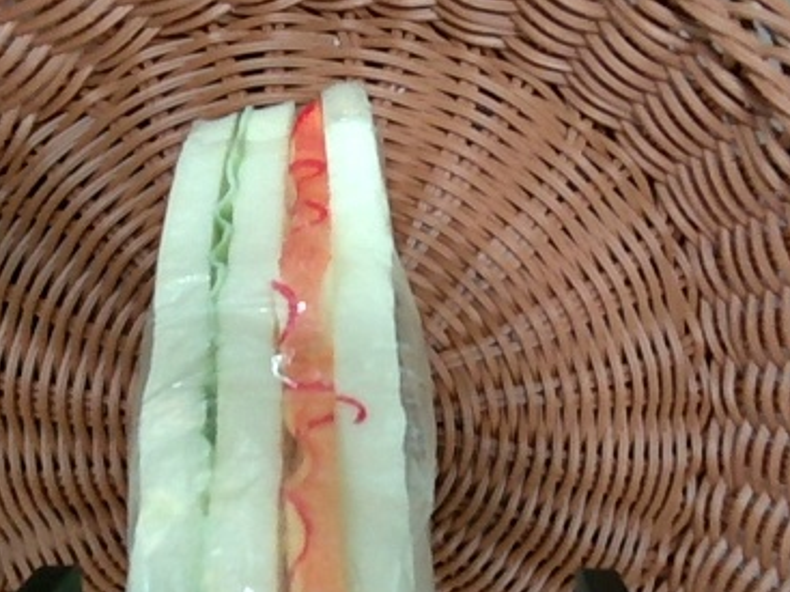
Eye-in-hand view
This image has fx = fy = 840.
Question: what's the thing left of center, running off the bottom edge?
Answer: a wrapped sandwich

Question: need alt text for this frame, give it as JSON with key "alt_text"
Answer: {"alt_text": "A plastic-wrapped white bread sandwich with green and orange-red fillings in a brown woven basket"}

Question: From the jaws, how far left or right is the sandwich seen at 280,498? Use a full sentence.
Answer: The lateral offset of the sandwich seen at 280,498 from the gripper fingertips is 0.008m to the left.

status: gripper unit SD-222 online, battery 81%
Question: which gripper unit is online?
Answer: SD-222

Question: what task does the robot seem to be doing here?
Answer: probably picking up or placing a wrapped food item

